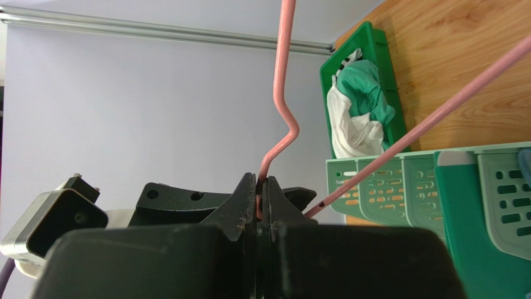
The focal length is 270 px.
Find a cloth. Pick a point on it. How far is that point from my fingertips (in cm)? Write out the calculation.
Where the fingertips would meet: at (260, 179), depth: about 14.9 cm
Cloth: at (358, 78), depth: about 60.6 cm
Forward = object depth - fingertip depth = 60.6 - 14.9 = 45.7 cm
Right of the fingertips: about 22.0 cm
Down from the fingertips: about -17.7 cm
Distance = sqrt(forward^2 + right^2 + down^2) = sqrt(45.7^2 + 22.0^2 + (-17.7)^2) = 53.7 cm
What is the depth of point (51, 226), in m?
0.161
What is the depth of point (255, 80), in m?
0.885
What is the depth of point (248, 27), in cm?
81.2
